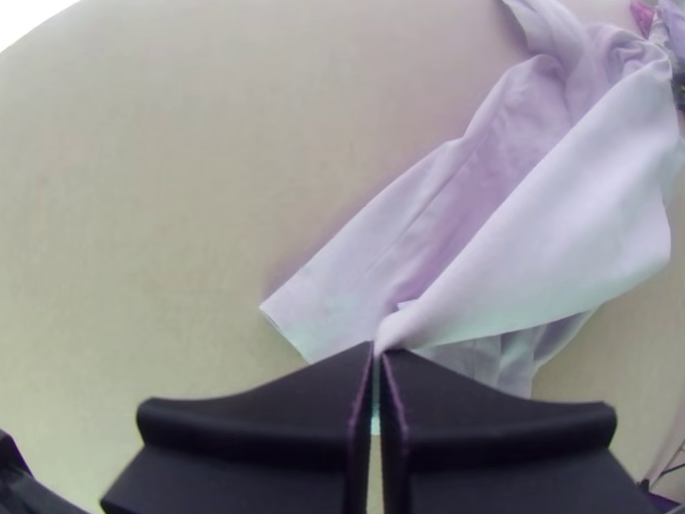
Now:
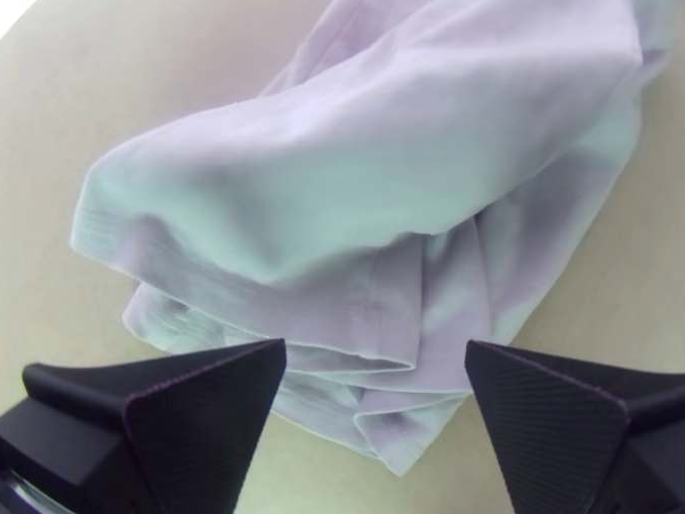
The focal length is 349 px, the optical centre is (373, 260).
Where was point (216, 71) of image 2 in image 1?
[377, 132]
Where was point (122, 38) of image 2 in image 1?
[292, 57]
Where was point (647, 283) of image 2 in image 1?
[614, 365]
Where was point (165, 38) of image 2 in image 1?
[336, 80]
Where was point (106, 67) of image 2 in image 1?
[273, 76]
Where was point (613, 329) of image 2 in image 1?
[587, 392]
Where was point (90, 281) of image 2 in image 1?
[218, 262]
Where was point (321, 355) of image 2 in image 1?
hidden
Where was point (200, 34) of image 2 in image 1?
[366, 92]
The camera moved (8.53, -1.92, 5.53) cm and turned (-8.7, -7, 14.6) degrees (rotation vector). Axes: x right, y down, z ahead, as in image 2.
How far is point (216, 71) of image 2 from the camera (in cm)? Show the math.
In image 1: (377, 132)
Lens distortion: too large to triangulate
Estimated depth ≈ 15.0 cm
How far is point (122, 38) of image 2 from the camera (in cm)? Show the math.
In image 1: (292, 57)
Lens distortion: too large to triangulate
Estimated depth ≈ 14.0 cm
